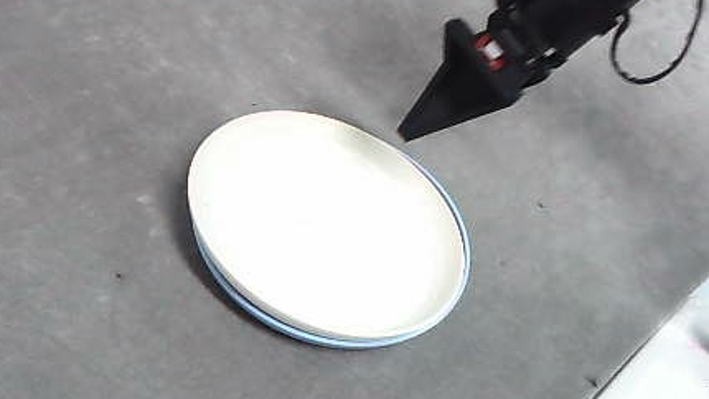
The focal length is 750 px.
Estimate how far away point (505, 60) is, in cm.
49.9
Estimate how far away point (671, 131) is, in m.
0.72
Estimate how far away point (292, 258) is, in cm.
51.2
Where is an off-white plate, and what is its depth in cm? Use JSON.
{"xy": [327, 226], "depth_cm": 53.9}
